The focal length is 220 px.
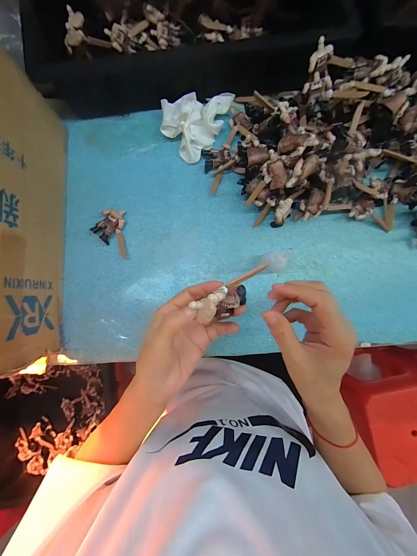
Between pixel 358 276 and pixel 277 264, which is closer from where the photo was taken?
pixel 277 264

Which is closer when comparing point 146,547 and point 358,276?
point 146,547

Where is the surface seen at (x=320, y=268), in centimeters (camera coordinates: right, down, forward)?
(18.6, -1.5, 37.1)

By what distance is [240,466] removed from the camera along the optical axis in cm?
21.7

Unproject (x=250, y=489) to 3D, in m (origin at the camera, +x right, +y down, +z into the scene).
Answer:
(0.036, 0.184, 0.195)

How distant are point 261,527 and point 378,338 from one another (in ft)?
1.063

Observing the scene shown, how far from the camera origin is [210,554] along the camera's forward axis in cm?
15.5

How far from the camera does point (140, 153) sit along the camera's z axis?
378 mm

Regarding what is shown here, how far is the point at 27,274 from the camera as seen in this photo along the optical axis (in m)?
0.282

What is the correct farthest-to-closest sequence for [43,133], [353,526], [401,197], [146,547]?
[401,197] > [43,133] > [353,526] > [146,547]

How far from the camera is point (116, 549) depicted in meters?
0.171

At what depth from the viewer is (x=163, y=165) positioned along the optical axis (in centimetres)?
37.7

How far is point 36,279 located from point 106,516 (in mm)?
270

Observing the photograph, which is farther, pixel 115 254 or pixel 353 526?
pixel 115 254

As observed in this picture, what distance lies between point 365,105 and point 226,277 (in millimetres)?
302

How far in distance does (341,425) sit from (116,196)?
43.0 cm

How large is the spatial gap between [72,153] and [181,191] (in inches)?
7.60

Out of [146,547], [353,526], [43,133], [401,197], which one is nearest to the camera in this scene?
[146,547]

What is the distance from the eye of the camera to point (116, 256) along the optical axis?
0.365 meters

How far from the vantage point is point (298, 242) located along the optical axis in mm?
372

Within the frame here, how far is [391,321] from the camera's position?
0.372 meters

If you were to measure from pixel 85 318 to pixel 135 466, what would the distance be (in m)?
0.213

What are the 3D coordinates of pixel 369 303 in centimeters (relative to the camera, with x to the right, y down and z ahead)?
(26.8, 4.3, 37.2)
